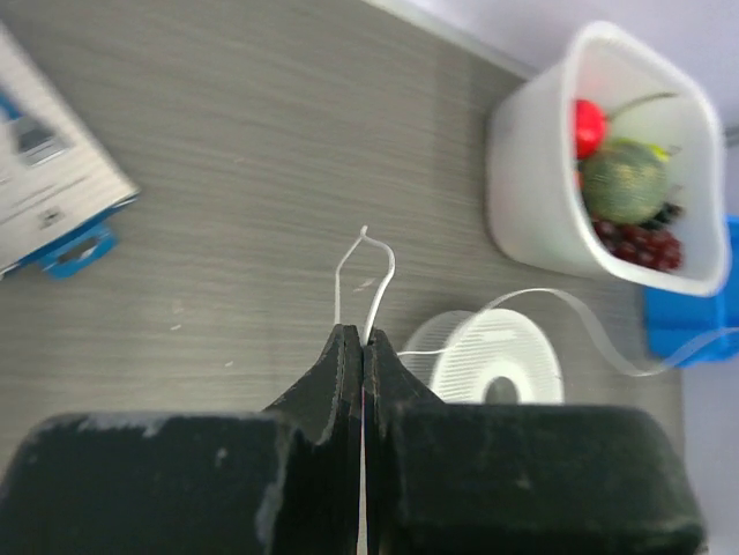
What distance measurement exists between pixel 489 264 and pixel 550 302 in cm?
12.6

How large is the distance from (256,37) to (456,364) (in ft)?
1.237

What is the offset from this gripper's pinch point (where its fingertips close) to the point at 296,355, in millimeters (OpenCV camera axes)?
(-68, 54, 284)

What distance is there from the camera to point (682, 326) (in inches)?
27.67

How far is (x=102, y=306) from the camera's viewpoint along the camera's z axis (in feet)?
1.158

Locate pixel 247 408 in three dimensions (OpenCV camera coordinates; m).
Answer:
(-0.110, 0.115, 0.404)

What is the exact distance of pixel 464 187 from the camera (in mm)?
568

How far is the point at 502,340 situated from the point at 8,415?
433mm

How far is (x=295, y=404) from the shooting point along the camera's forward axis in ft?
0.273

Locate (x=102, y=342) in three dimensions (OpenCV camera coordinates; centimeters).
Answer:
(-20.9, 4.9, 35.1)

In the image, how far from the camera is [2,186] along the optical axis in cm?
30.1

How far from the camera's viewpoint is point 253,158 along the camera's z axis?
42.9cm

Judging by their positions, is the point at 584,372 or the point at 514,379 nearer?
the point at 514,379

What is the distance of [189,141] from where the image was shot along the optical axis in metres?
0.399

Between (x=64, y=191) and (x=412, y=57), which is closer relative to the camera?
(x=64, y=191)

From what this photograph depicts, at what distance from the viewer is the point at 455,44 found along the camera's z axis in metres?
0.583

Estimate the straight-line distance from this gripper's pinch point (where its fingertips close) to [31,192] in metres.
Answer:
0.291

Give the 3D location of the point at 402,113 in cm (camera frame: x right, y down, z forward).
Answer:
(3.7, -19.3, 52.7)

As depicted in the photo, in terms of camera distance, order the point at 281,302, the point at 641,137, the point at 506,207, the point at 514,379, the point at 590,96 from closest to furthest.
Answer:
the point at 281,302
the point at 514,379
the point at 506,207
the point at 590,96
the point at 641,137

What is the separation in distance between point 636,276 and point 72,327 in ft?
1.748

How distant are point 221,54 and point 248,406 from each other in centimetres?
32.5

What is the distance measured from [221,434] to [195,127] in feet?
1.389

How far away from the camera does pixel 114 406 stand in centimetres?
35.1

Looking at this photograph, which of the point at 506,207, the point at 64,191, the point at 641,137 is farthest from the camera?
the point at 641,137

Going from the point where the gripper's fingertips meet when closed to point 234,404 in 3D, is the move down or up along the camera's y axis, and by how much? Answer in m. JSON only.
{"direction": "down", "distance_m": 0.091}

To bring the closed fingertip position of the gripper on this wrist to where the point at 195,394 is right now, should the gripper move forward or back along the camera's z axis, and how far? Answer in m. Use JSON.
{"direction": "forward", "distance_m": 0.233}

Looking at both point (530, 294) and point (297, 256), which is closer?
point (297, 256)
